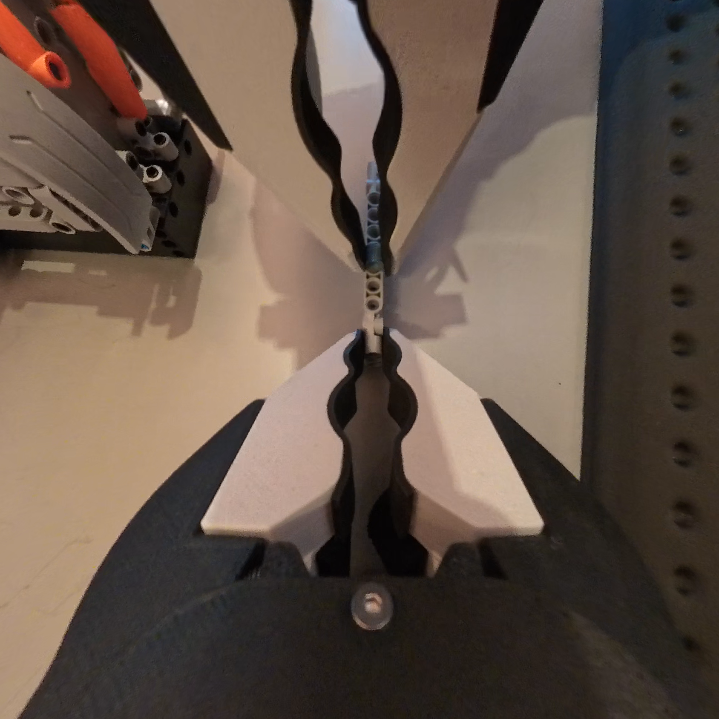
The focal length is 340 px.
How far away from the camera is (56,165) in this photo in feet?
0.33

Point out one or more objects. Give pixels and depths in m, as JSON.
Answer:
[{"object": "brick model", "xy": [76, 188], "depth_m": 0.104}, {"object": "pale table", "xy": [99, 401], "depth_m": 0.156}, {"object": "small grey connector", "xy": [374, 335], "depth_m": 0.136}]

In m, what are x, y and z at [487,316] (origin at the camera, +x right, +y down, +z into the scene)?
(0.061, -0.020, 0.158)

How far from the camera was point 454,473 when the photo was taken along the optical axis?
0.07 m

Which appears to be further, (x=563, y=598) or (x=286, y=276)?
(x=286, y=276)

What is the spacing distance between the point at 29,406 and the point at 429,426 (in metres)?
0.18

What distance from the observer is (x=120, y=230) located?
120 millimetres

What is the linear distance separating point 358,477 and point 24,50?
0.16 m

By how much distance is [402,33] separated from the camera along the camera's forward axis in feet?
0.22

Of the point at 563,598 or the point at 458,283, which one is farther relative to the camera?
the point at 458,283

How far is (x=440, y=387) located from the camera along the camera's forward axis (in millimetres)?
98

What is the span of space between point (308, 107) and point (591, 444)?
0.15 meters

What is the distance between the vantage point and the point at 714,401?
125 millimetres

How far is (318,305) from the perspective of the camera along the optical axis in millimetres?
163

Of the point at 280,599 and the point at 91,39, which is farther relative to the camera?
the point at 91,39

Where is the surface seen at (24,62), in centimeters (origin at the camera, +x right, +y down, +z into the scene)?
(-8.7, -7.7, 9.6)

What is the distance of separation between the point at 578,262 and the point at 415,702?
0.18m

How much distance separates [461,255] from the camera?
0.17 meters
